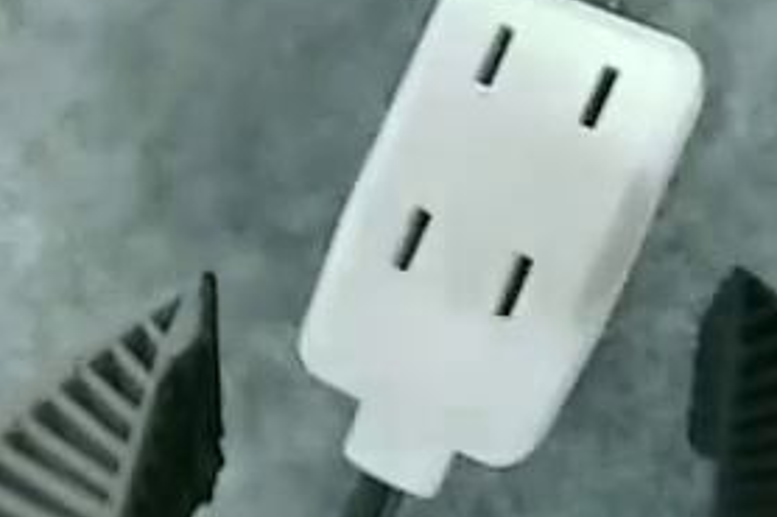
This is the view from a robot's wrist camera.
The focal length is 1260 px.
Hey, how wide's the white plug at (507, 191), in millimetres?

31

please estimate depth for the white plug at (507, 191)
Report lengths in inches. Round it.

5

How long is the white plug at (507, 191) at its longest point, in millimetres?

58

